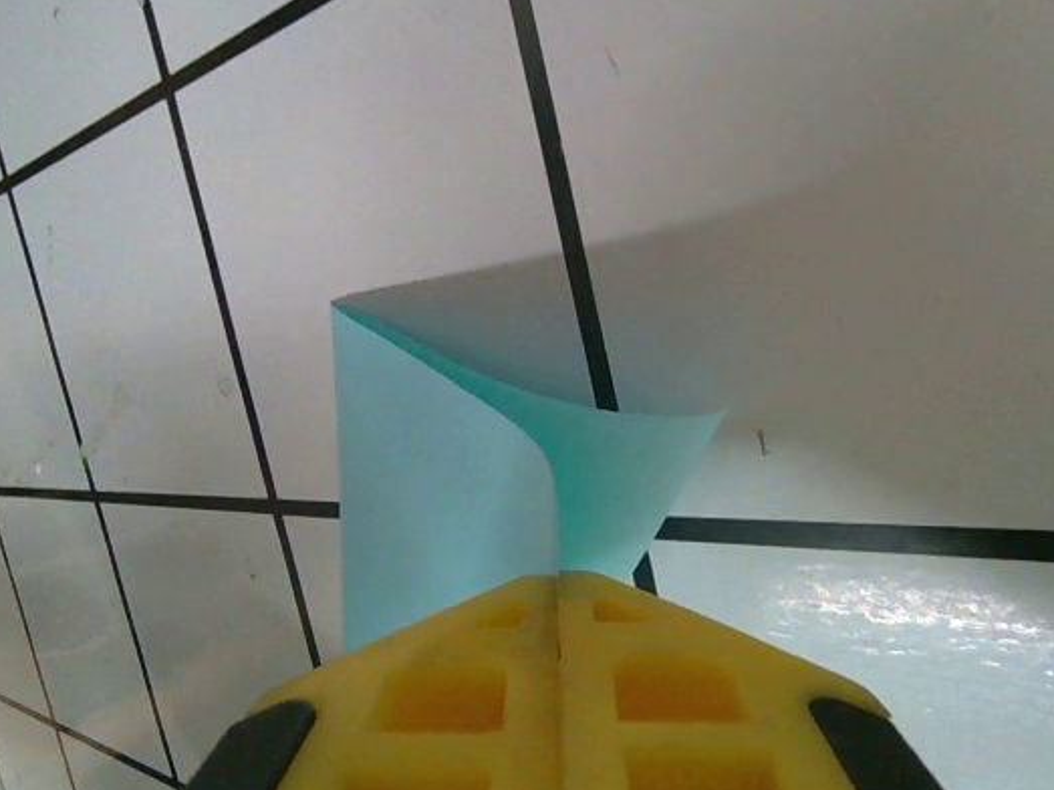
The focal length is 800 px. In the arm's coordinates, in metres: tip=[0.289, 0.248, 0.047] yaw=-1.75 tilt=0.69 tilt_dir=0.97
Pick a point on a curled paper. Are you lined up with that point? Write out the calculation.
Curled paper: pixel (450, 478)
Going straight down, the gripper lands at: (695, 513)
Error right in the image ≈ -0.046 m
Error up in the image ≈ -0.003 m
Image right, in the arm's axes = (cos(yaw), sin(yaw)) = (cos(-1.75), sin(-1.75)) = (-0.178, -0.984)
Image up, in the arm's axes = (-sin(yaw), cos(yaw)) = (0.984, -0.178)
Move = error right × image right + error up × image up = -0.046 × (-0.178, -0.984) + (-0.003) × (0.984, -0.178) = (0.005, 0.046) m
New position = tip + move = (0.289, 0.248) + (0.005, 0.046) = (0.294, 0.294) m
Distance to move = √(0.005² + 0.046²) = 0.046 m
Lined up (within 0.02 m)? 0.046 ≥ 0.02, so no
